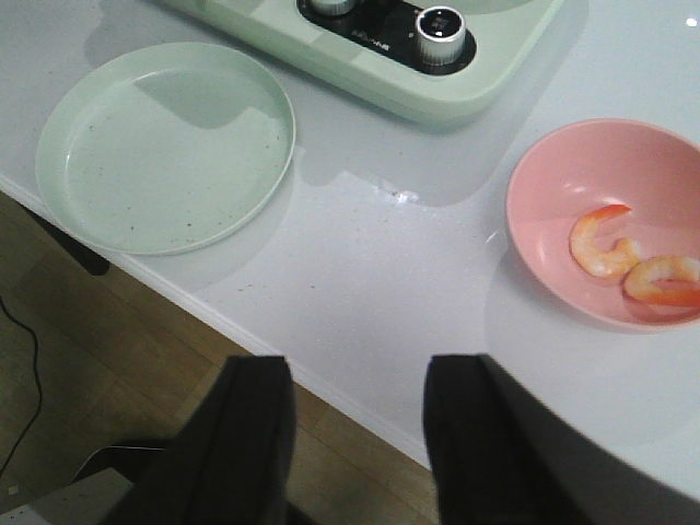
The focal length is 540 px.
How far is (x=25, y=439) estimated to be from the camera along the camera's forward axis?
3.686ft

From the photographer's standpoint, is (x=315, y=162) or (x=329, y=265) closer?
(x=329, y=265)

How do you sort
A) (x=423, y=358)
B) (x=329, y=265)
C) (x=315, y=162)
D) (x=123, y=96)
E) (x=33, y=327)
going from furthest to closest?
(x=33, y=327) > (x=123, y=96) > (x=315, y=162) > (x=329, y=265) > (x=423, y=358)

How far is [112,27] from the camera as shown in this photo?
0.475m

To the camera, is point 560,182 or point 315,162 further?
point 315,162

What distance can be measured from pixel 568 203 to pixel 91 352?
1.120m

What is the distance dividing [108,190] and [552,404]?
33.2 cm

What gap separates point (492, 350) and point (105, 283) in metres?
1.126

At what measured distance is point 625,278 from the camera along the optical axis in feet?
1.126

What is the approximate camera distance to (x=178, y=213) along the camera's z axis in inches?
15.01

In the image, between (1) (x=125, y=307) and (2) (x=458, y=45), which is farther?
(1) (x=125, y=307)

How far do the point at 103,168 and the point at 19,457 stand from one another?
0.986 metres

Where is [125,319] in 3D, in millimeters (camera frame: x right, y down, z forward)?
(-496, 157, 1215)

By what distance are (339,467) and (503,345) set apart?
784 millimetres

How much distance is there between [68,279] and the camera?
1268 millimetres

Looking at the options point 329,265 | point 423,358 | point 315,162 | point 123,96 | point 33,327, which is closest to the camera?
point 423,358

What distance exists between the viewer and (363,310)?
0.352 m

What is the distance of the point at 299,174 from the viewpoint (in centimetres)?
39.8

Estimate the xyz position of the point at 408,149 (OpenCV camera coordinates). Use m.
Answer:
(0.047, -0.076, 0.404)

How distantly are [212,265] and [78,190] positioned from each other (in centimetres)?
11.9

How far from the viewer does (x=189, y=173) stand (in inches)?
15.64

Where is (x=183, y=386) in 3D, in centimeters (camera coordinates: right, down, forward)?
(-34.4, 28.8, 114.0)

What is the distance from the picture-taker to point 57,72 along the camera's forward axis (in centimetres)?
45.6
